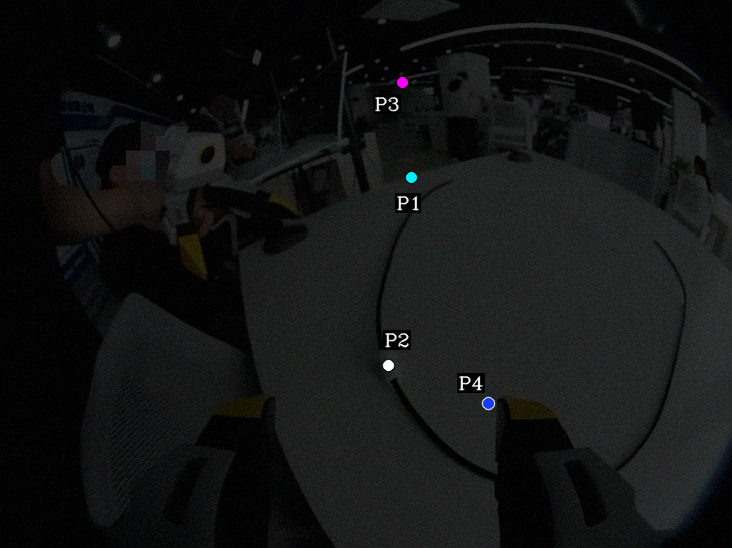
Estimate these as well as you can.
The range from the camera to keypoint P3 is 370.7 centimetres.
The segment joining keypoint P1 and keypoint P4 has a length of 62.5 centimetres.
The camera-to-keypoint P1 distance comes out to 64.9 centimetres.
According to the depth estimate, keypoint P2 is 21.8 centimetres from the camera.
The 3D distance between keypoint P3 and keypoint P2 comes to 552.1 centimetres.
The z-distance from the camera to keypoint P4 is 18.3 centimetres.
